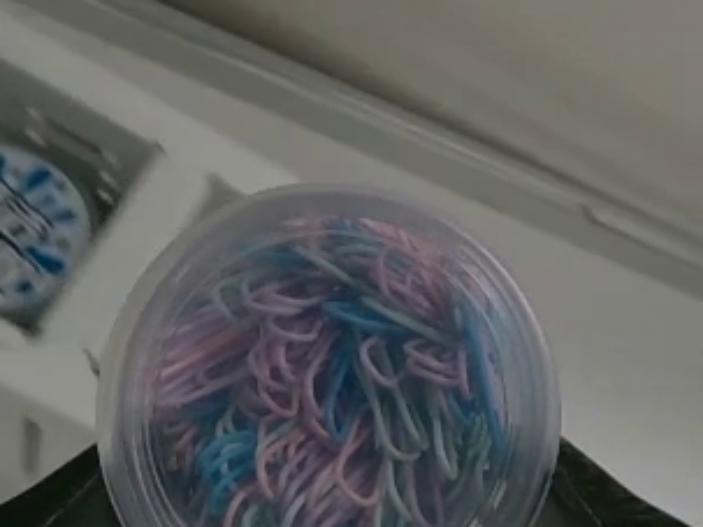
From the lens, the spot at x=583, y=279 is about 48.9 cm away.
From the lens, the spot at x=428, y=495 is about 12.4 cm away.
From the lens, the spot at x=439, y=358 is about 13.1 cm away.
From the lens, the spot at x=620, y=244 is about 51.3 cm away.
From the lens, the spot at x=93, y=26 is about 46.9 cm away.
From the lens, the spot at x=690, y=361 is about 48.9 cm away.
